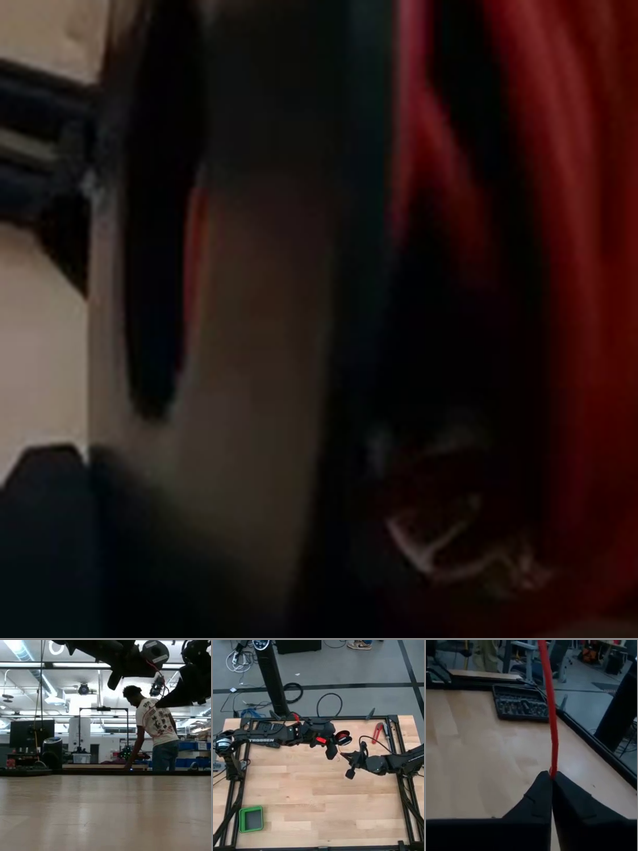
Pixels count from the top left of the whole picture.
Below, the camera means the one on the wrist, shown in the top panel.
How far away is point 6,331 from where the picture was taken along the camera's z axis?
462 mm

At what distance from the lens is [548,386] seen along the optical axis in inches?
3.58

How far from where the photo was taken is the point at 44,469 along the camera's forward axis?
0.325 feet

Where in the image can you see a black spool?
[310,56]

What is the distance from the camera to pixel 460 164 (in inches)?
3.54

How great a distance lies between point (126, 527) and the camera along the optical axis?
0.089 m

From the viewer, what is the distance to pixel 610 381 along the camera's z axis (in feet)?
0.297

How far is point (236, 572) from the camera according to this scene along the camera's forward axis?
2.77 inches

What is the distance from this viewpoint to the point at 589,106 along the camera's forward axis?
0.090 metres
